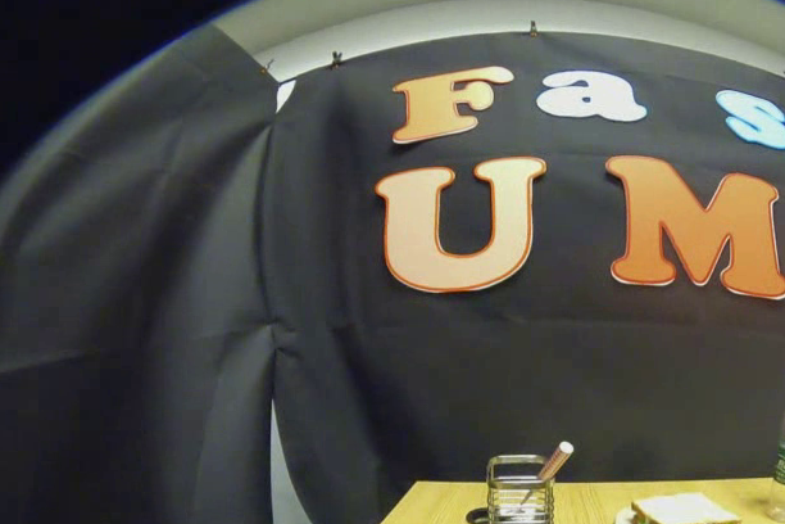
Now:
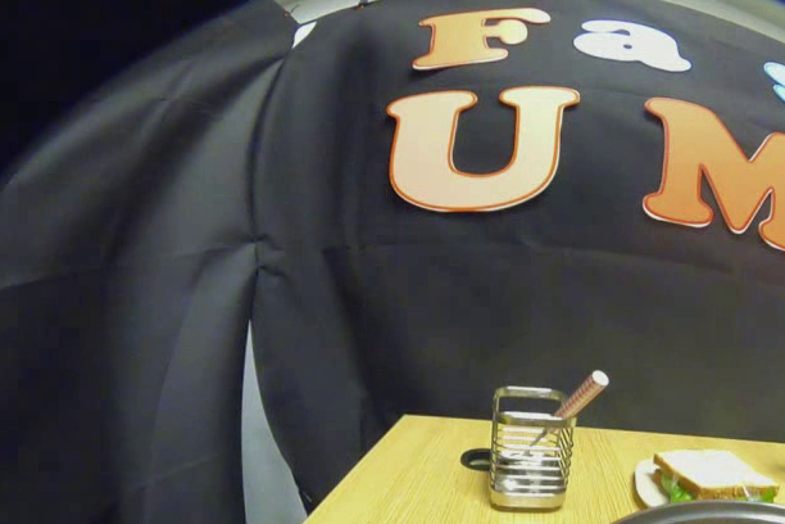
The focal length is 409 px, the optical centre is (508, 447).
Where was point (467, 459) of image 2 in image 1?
[472, 517]
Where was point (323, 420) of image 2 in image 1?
[345, 488]
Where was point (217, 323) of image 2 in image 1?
[243, 400]
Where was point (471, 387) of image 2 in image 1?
[475, 453]
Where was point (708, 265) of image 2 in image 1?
[675, 320]
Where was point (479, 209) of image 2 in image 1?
[467, 289]
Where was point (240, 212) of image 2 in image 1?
[254, 294]
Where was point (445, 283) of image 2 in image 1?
[443, 359]
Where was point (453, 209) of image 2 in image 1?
[445, 290]
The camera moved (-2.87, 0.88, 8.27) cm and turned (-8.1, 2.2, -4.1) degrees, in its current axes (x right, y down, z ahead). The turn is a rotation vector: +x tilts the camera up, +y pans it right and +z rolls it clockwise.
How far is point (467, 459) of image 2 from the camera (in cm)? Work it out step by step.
In image 1: (472, 517)
Lens distortion: too large to triangulate
Depth ~ 47.5 cm
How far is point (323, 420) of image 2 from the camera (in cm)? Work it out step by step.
In image 1: (345, 488)
Lens distortion: too large to triangulate
Depth ~ 68.9 cm
